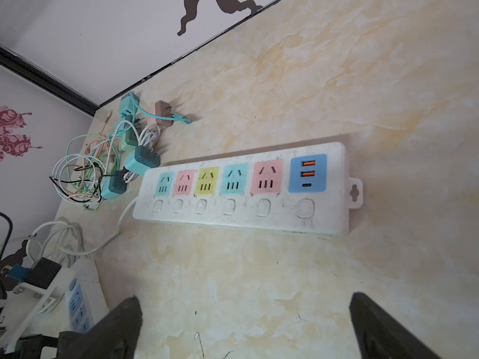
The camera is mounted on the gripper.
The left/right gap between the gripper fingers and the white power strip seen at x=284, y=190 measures 0.040 m to the right.
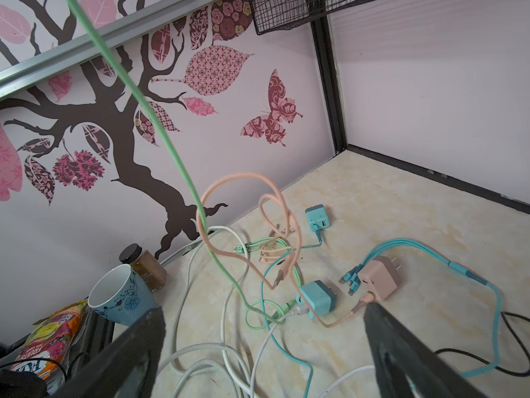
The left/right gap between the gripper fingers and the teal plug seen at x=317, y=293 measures 0.085 m to the right.
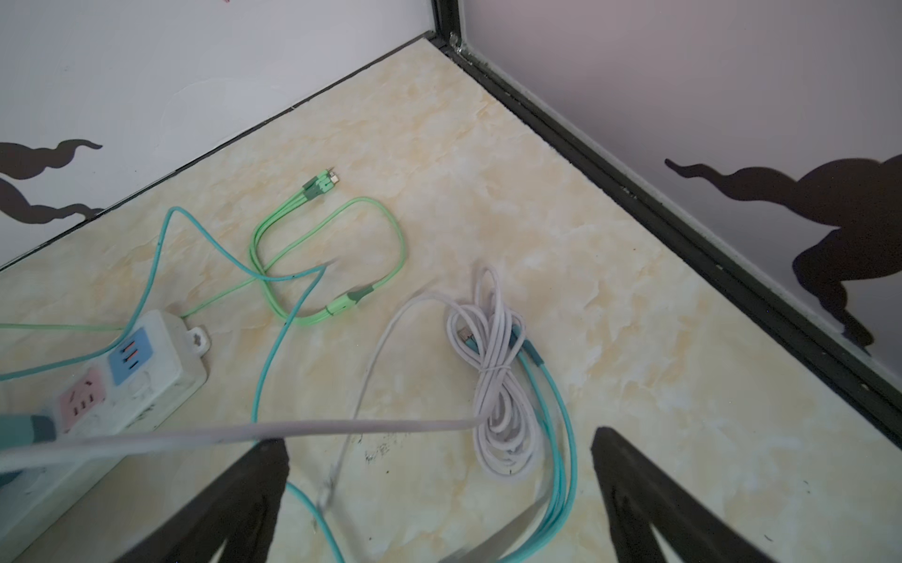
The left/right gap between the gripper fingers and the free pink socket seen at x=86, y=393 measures 0.278 m to the left.
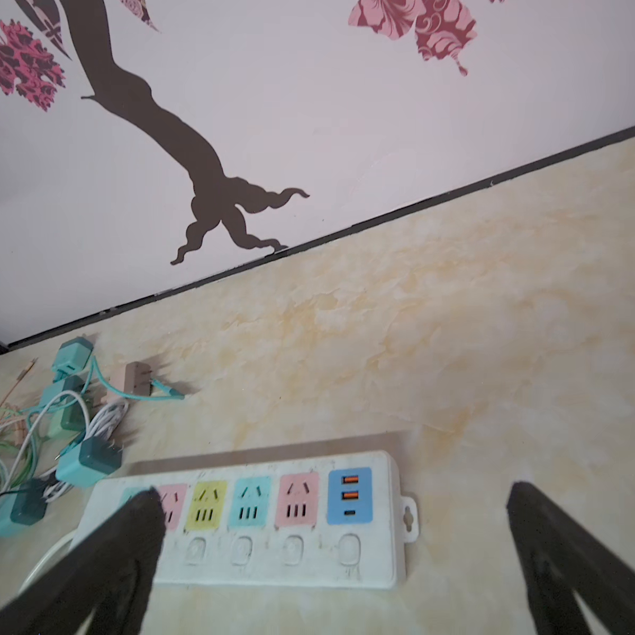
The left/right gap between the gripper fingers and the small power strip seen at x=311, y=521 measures 0.014 m to the left.
